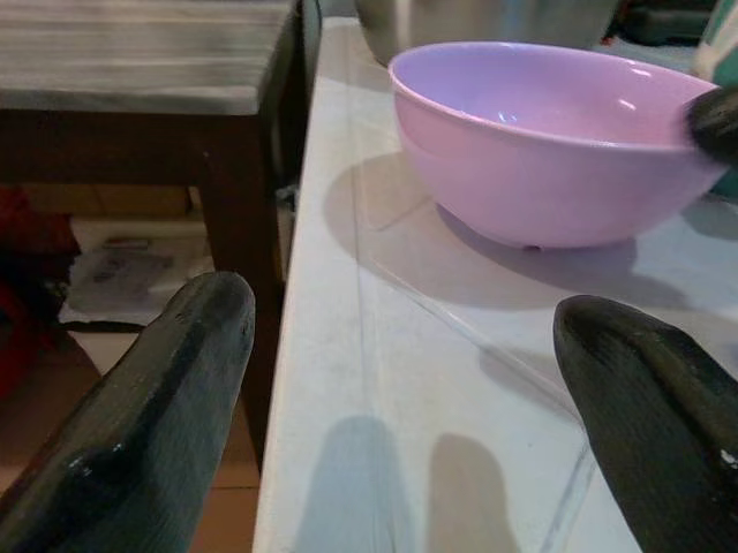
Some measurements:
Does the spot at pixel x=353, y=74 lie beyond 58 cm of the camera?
No
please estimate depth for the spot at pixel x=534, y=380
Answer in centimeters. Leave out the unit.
14.9
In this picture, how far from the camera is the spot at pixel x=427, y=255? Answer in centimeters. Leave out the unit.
19.9
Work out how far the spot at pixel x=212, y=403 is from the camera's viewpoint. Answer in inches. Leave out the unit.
3.0
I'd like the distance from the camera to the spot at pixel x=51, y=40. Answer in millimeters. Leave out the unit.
432
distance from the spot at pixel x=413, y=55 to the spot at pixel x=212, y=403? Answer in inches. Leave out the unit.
7.5
